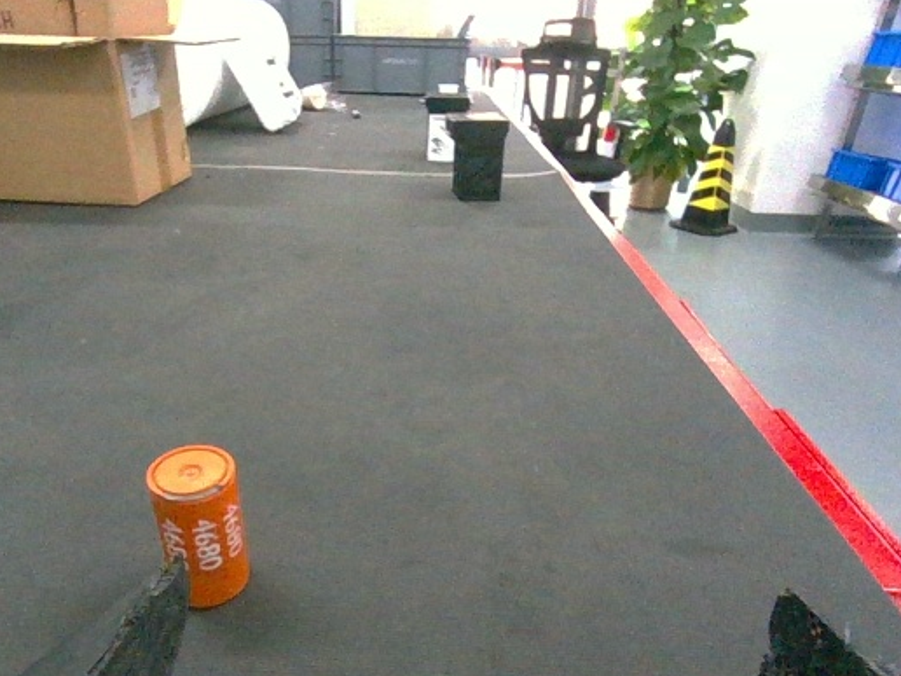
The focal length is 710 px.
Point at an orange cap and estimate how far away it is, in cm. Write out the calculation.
Pixel: (201, 523)
Edges: (184, 446), (222, 604)
Size in pixels = √((222 − 184)² + (604 − 446)²) = 163 px
Real size ≈ 9.1 cm
Distance from the camera = focal length × real size / size in pixels = 710 × 9.1 / 163 = 39.6 cm
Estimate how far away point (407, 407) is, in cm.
59.8
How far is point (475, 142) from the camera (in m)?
1.196
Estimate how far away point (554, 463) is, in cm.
52.9
